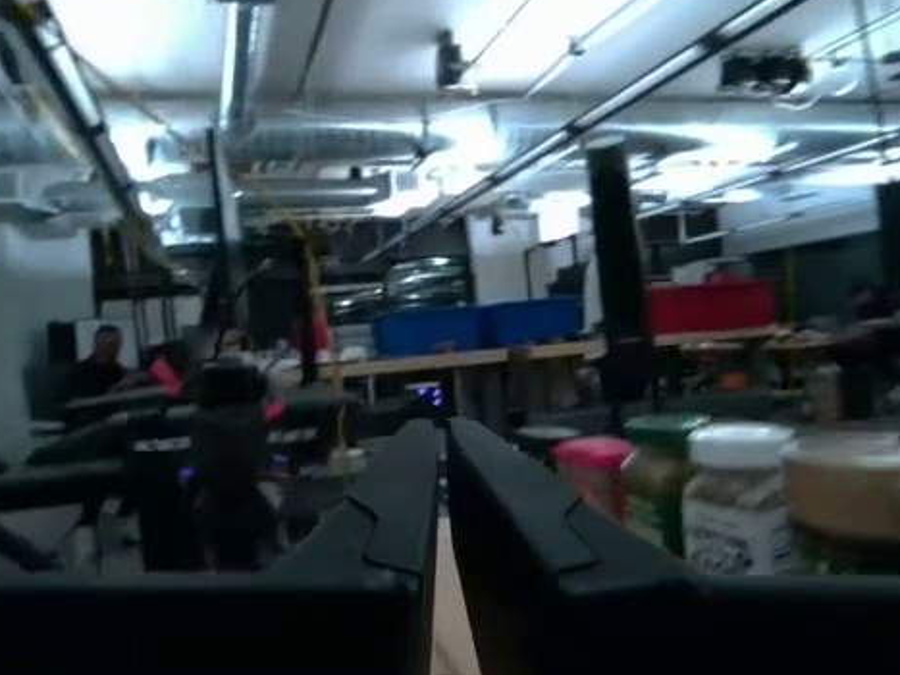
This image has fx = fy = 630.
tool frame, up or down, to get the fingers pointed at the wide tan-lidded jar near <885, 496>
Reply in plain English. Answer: Shift down.
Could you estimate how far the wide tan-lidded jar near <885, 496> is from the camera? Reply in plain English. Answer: It's roughly 22.1 cm from the lens.
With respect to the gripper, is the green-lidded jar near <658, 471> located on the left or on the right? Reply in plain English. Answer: The answer is right.
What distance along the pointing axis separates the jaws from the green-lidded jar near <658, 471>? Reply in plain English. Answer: Close to 20.0 cm.
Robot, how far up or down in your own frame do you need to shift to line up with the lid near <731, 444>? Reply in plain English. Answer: Go 9.6 cm down.
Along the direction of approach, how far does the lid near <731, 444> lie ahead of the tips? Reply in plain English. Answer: Estimated 16.5 cm.
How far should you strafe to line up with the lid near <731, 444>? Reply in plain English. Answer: It's 15.6 cm right.
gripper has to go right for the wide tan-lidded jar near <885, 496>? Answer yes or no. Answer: Yes.
